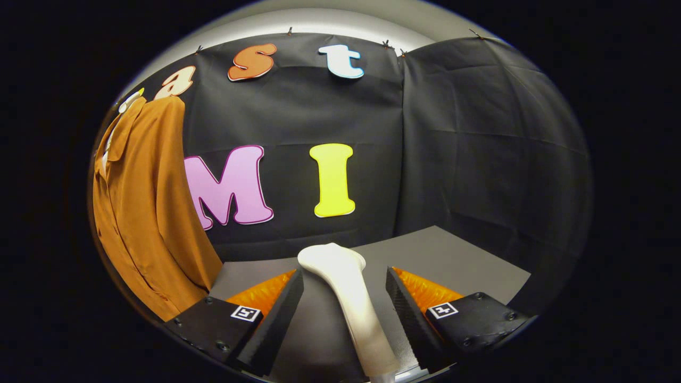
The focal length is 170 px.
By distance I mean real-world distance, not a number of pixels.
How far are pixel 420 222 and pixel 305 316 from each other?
0.785 m

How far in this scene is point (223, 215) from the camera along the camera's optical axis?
0.543m

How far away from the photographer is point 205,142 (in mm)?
454

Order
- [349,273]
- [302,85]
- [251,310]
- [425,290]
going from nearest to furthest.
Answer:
1. [251,310]
2. [425,290]
3. [349,273]
4. [302,85]

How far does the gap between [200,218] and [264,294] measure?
645 mm

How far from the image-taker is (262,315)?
0.219 feet

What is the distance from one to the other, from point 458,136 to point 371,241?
2.353ft

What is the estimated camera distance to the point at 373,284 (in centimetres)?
23.3

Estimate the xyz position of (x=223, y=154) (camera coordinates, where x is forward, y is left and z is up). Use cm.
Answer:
(50.2, 43.9, 18.4)

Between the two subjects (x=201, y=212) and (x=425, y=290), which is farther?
(x=201, y=212)

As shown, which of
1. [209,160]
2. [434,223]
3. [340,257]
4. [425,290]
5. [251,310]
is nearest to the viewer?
[251,310]

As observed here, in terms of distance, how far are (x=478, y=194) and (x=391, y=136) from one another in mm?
499

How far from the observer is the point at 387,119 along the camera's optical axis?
736mm

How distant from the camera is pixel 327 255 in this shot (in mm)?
246

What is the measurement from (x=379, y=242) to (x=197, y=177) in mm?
652

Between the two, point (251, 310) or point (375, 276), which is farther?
point (375, 276)

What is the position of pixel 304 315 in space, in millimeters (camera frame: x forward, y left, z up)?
(176, 53, -177)

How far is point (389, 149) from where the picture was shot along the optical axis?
78.4 centimetres

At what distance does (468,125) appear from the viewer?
0.519m

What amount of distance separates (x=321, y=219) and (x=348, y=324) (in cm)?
60.9

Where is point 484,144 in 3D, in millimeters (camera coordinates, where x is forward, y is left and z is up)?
(484, -546, 242)

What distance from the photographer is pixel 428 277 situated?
23.1 centimetres

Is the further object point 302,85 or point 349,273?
point 302,85
